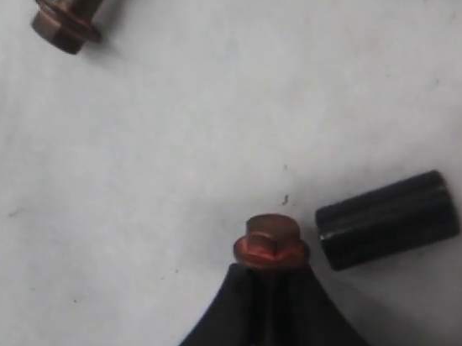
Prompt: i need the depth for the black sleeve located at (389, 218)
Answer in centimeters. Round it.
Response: ~10 centimeters

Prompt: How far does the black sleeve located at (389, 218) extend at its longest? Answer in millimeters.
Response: ~34 millimeters

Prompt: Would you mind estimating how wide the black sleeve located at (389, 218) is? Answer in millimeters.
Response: ~17 millimeters

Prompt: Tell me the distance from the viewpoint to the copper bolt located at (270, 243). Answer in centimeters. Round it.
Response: ~10 centimeters

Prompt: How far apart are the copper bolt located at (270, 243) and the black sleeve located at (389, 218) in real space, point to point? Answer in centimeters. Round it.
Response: ~3 centimeters

